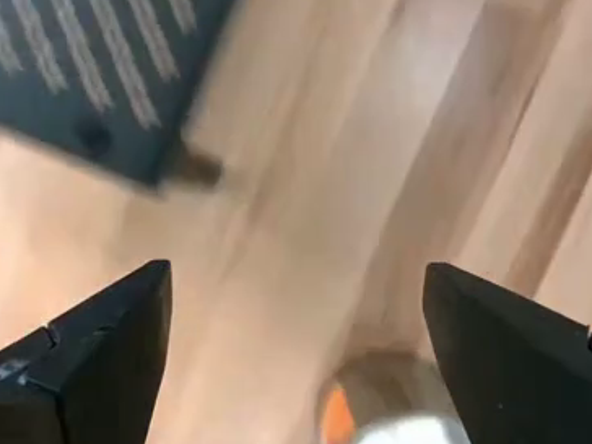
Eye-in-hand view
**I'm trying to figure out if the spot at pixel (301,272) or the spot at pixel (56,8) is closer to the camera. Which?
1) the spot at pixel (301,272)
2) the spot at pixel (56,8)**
2)

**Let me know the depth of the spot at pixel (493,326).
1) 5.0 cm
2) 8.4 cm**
2)

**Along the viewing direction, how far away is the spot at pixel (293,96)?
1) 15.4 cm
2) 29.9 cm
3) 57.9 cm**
2)

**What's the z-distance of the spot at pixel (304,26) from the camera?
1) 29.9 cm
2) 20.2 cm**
1)

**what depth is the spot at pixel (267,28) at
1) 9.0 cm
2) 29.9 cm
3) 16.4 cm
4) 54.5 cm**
2)

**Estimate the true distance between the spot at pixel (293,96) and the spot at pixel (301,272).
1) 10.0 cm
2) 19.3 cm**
1)

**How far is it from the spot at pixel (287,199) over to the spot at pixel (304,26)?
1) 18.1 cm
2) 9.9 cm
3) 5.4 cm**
2)

